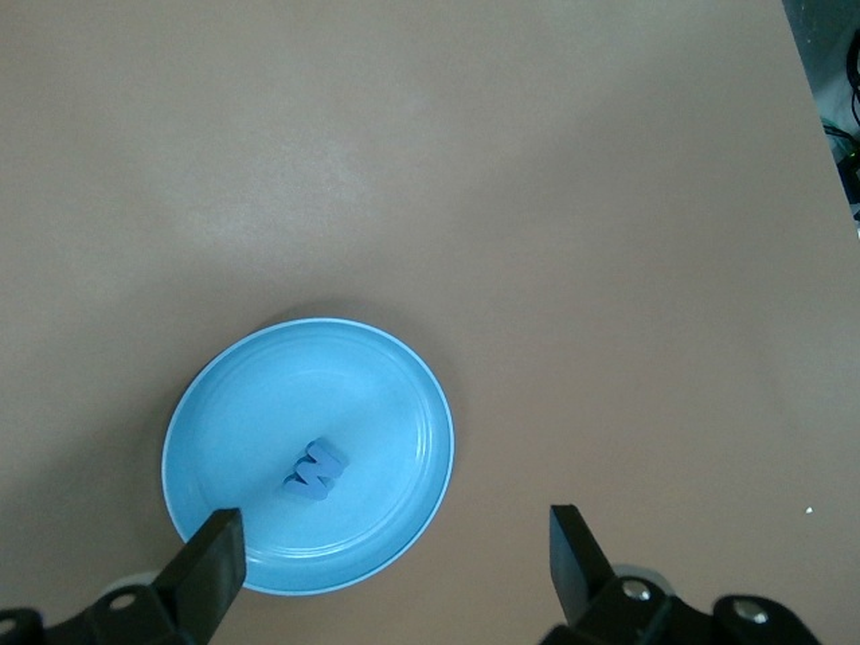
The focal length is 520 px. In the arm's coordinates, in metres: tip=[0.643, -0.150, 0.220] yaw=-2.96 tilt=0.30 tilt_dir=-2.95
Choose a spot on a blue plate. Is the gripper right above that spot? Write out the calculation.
Blue plate: pixel (315, 429)
Spot straight below the gripper: (323, 376)
Gap right in the picture ≈ -0.007 m
Gap up in the picture ≈ -0.038 m
Picture right, in the arm's axes = (cos(yaw), sin(yaw)) = (cos(-2.96), sin(-2.96)) = (-0.984, -0.181)
Picture up, in the arm's axes = (-sin(yaw), cos(yaw)) = (0.181, -0.984)
Move = gap right × picture right + gap up × picture up = -0.007 × (-0.984, -0.181) + (-0.038) × (0.181, -0.984) = (0.000, 0.039) m
Target = tip + move = (0.643, -0.150) + (0.000, 0.039) = (0.643, -0.111) m
Length of the move = √(0.000² + 0.039²) = 0.039 m
Lined up (within 0.02 m)? 0.039 ≥ 0.02, so no
